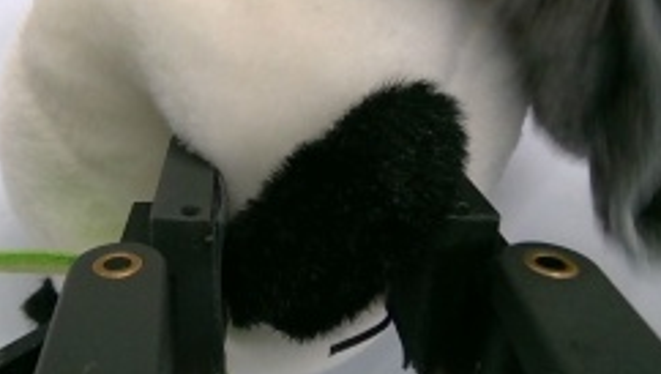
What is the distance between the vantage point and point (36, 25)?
0.315 feet

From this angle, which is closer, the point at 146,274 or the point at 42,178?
the point at 146,274

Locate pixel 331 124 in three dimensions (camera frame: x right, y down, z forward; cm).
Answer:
(0.0, -0.9, 8.8)

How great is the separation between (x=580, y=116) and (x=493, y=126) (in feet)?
0.094

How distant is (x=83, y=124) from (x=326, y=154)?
0.154 feet

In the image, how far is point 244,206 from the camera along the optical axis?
0.092 meters

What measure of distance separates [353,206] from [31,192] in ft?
0.243

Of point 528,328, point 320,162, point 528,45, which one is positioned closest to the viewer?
point 528,328

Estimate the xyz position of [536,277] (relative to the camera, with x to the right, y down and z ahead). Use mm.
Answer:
(23, 10, 73)

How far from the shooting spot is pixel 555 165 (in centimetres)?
30.0

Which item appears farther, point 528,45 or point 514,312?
point 528,45

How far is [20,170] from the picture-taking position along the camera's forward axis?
0.115 meters

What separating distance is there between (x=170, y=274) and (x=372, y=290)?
3.0 centimetres

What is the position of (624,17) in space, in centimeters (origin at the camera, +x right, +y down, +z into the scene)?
(5.1, -3.0, 11.1)

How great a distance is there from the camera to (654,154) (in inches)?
4.74

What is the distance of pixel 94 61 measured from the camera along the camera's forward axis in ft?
0.304

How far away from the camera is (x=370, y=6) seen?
0.097 m

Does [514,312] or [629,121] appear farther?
[629,121]

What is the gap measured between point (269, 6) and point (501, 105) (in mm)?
43

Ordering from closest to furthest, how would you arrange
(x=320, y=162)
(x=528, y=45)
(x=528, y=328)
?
1. (x=528, y=328)
2. (x=320, y=162)
3. (x=528, y=45)

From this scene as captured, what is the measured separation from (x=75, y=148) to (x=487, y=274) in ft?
0.247

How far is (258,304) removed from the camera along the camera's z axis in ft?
0.298

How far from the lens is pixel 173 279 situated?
77mm
